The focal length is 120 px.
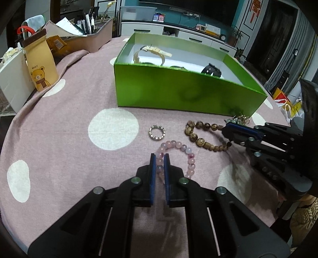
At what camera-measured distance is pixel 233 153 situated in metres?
0.164

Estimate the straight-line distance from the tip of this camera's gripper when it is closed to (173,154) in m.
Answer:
0.027

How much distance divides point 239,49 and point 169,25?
1.647m

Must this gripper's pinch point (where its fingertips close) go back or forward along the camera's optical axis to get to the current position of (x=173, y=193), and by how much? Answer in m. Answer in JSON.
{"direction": "back", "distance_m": 0.064}

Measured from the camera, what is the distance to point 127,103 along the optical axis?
176 mm

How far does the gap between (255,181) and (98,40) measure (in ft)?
1.733

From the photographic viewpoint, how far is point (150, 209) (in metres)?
0.106

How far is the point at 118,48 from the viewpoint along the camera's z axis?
32.7 centimetres

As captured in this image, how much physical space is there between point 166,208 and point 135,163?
2.50 inches

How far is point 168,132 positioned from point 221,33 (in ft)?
8.187

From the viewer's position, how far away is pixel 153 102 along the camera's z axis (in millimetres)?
178

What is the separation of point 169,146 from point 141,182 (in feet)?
0.280

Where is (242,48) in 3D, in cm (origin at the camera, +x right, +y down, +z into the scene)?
(182.2, -169.3, 178.2)

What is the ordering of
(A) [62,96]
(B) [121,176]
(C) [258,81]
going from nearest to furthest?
(B) [121,176]
(A) [62,96]
(C) [258,81]

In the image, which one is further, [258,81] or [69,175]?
[258,81]

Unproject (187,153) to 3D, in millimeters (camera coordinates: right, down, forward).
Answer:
(37, 36, 153)

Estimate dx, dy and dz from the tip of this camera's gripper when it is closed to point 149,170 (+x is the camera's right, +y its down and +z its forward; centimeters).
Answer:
(-0.6, -0.1, -4.2)

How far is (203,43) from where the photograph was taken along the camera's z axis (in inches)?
61.50

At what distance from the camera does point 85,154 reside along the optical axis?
0.128m

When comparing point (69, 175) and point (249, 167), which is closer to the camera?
point (69, 175)

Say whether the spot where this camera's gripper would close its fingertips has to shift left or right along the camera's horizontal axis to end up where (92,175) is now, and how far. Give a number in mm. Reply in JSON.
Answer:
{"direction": "left", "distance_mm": 75}

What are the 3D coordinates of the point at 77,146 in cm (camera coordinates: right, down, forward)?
(-10.5, 2.6, 13.1)

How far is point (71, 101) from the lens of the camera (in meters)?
0.171

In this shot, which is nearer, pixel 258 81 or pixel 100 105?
pixel 100 105

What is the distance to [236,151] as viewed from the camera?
0.547ft

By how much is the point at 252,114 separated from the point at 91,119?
12.05 inches

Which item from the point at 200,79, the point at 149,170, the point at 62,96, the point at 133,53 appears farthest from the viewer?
the point at 133,53
